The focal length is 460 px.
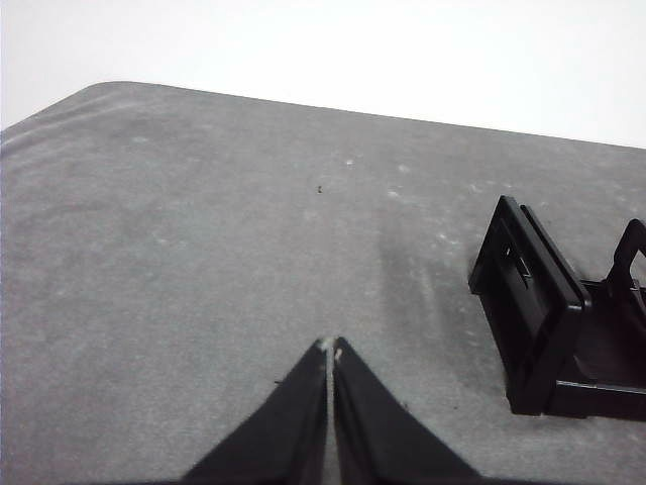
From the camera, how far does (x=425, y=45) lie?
649 mm

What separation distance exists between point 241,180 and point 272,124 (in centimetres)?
17.9

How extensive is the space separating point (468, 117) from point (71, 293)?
59.4 cm

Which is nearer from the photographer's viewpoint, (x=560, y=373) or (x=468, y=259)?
(x=560, y=373)

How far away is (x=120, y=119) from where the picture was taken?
57.3 cm

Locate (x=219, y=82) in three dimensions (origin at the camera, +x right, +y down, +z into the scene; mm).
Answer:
(-168, -243, 695)

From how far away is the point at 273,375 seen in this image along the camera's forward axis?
264 millimetres

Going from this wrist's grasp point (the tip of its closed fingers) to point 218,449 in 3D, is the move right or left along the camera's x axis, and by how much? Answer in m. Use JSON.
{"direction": "left", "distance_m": 0.019}

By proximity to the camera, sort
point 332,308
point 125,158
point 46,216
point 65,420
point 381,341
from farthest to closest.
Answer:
point 125,158
point 46,216
point 332,308
point 381,341
point 65,420

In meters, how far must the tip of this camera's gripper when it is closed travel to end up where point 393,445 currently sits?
0.05

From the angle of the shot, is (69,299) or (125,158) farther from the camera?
(125,158)

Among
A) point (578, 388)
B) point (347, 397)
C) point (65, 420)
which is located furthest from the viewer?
point (578, 388)

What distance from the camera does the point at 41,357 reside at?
25.7 cm

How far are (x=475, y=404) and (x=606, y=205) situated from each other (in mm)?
369

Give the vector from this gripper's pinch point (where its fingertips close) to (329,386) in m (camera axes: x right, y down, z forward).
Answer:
(-0.002, 0.045, 0.116)

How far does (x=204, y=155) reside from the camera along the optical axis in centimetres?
51.2

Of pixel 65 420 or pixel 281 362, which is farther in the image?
pixel 281 362

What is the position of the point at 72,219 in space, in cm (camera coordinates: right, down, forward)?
(-21.0, -1.9, 37.5)

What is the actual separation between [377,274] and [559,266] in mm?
141

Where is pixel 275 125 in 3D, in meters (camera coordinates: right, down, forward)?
(-0.075, -0.158, 0.618)

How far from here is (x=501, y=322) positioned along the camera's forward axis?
30.5cm

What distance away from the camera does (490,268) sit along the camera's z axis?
33.3 centimetres

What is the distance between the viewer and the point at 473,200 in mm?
494

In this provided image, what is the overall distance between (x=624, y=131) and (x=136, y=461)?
769 millimetres

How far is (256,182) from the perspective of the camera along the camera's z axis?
0.47 meters

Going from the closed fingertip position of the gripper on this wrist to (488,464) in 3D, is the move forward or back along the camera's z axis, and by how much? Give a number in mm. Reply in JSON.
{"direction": "forward", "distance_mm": 109}

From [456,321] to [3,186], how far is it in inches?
15.86
